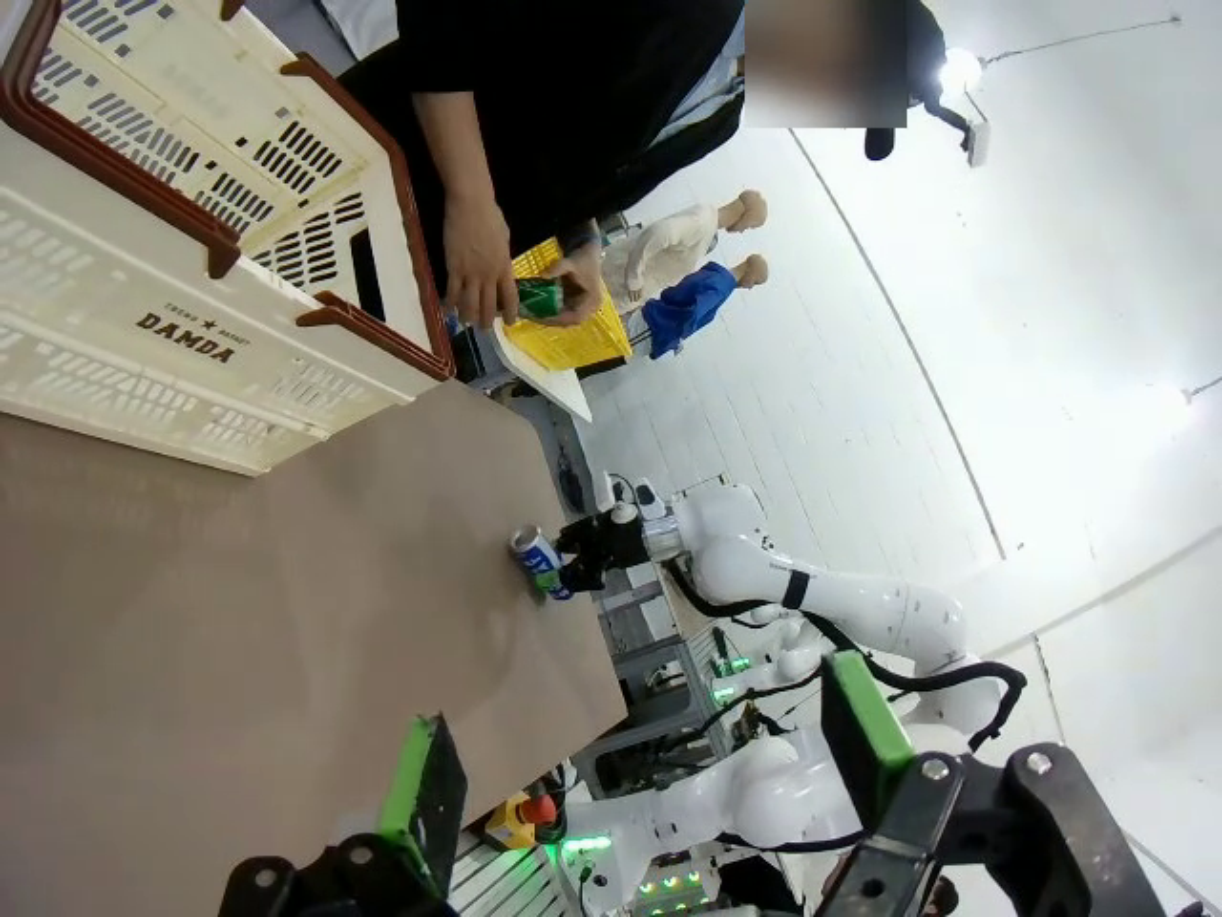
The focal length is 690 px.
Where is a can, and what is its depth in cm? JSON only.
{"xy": [531, 549], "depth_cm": 103.8}
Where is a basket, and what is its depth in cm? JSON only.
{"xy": [562, 352], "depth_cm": 143.8}
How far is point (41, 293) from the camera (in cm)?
25.4
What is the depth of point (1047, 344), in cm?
333.9
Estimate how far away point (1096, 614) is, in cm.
312.9
